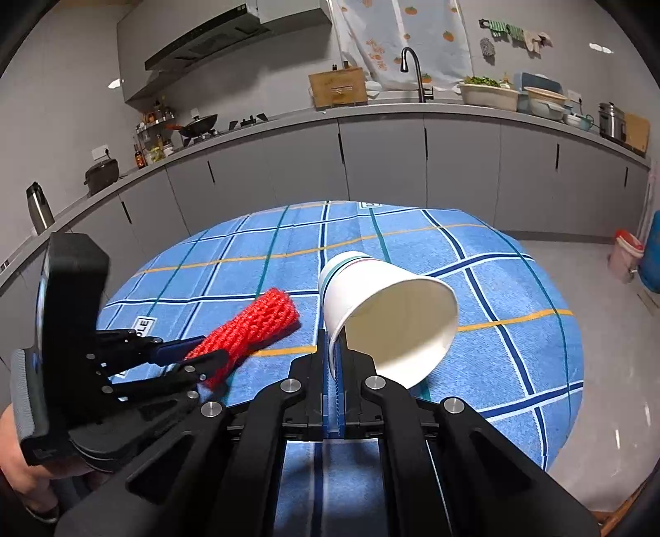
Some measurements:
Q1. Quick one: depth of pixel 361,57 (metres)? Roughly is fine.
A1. About 1.28 metres

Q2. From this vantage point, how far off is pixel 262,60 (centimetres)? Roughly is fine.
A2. About 137 centimetres

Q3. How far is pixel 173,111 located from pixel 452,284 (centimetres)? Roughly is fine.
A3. About 257 centimetres

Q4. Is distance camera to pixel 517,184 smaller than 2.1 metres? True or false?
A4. True

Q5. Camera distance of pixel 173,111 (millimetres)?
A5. About 1683 millimetres

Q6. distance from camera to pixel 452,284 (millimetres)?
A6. About 236 millimetres

